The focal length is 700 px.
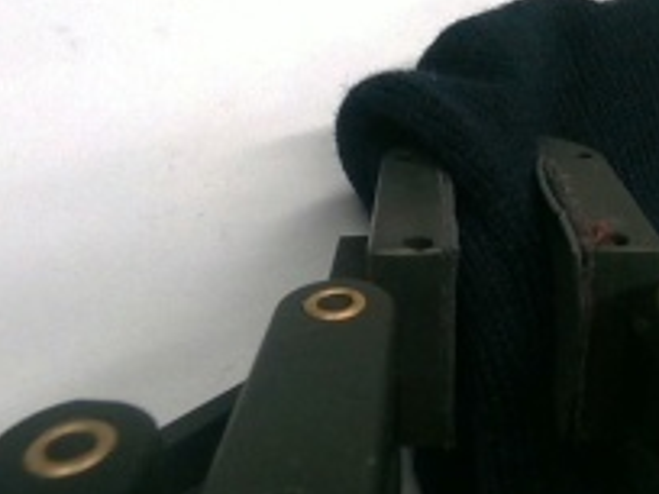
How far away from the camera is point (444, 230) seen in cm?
8.2

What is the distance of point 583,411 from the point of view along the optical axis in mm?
80

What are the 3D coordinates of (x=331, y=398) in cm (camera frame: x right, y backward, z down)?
(0.0, -6.2, 1.3)

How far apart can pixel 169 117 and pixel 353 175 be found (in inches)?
1.27

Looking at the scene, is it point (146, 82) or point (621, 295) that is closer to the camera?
point (621, 295)

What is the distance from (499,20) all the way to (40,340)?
81mm

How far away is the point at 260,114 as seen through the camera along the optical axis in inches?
4.75

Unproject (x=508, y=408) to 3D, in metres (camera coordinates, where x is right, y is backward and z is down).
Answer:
(0.022, -0.085, 0.020)

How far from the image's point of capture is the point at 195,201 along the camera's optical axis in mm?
113

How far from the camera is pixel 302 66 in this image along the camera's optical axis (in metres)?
0.13

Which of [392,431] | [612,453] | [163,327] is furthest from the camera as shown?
[163,327]

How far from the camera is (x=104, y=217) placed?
11.1cm

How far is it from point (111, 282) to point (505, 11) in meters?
0.07

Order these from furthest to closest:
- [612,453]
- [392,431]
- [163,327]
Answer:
1. [163,327]
2. [612,453]
3. [392,431]

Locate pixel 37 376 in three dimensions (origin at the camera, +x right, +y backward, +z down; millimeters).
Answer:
(-38, -100, 17)

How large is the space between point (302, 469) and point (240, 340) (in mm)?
49

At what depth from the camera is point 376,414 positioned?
6.0 centimetres

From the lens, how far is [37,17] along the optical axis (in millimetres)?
128

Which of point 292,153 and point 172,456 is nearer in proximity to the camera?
point 172,456

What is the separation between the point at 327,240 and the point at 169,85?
0.127ft

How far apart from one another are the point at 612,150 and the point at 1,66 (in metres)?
0.10

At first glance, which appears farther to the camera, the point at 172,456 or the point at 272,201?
the point at 272,201

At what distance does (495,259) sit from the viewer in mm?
88
